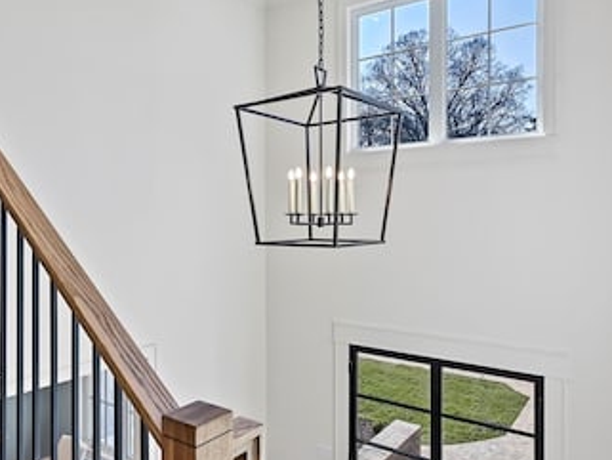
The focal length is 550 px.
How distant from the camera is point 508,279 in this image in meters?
3.90

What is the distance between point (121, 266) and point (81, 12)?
1719 mm

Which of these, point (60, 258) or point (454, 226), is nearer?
point (60, 258)

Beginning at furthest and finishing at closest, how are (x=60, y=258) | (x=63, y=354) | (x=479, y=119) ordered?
(x=479, y=119) → (x=63, y=354) → (x=60, y=258)

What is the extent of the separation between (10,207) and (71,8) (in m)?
2.62

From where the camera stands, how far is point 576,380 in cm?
363

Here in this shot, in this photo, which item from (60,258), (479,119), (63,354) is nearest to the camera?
(60,258)

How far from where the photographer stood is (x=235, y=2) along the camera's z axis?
4.79 m

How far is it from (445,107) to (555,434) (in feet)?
8.00

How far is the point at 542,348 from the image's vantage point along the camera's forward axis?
12.3ft

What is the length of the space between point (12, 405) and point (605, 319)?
379 centimetres

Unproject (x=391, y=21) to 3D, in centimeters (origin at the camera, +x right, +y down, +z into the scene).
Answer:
(71, -172, 450)

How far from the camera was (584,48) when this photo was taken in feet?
11.7

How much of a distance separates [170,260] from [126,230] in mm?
483

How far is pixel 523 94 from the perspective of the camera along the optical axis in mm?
3876

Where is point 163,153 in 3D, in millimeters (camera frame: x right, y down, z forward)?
(-1098, -588, 4175)

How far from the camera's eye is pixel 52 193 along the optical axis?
3390mm

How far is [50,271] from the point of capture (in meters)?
1.24

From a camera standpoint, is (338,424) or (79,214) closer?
(79,214)

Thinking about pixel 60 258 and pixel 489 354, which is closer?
pixel 60 258

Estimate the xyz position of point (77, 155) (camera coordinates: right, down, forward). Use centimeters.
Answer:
(-149, -49, 355)

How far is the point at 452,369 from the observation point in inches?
166

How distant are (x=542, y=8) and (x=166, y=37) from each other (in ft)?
8.95
